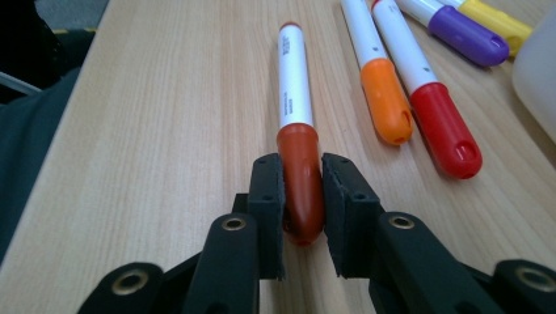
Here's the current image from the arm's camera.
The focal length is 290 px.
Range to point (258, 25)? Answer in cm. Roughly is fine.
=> Approx. 19 centimeters.
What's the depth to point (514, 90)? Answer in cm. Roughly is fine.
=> Approx. 15 centimeters.
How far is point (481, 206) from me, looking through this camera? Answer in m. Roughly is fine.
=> Approx. 0.12 meters.
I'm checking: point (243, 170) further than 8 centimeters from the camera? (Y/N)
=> Y.
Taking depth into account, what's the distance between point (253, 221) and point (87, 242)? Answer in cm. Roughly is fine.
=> Approx. 8 centimeters.
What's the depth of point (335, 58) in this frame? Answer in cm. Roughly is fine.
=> Approx. 17 centimeters.
